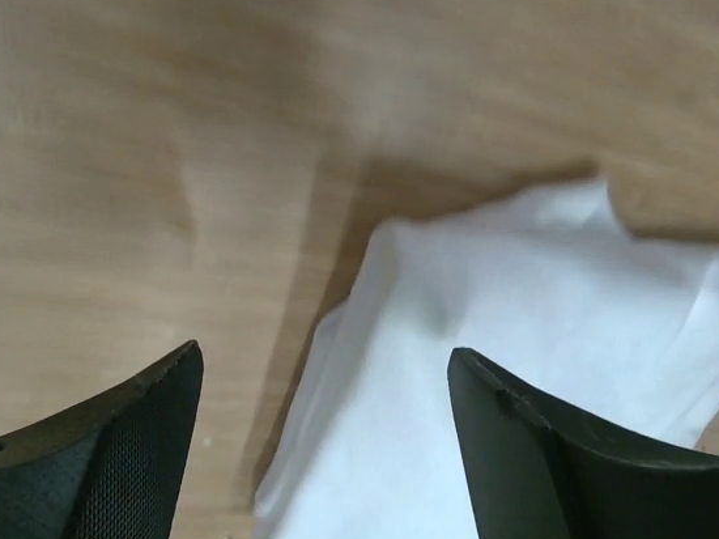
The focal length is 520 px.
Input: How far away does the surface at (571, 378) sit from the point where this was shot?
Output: 21.1 centimetres
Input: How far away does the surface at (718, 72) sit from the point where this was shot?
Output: 18.4 centimetres
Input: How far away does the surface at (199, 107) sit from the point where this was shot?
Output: 14.3 centimetres
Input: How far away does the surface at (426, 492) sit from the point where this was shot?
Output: 23.2 centimetres
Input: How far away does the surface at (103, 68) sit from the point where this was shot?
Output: 13.0 centimetres
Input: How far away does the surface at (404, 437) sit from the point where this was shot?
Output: 20.2 centimetres
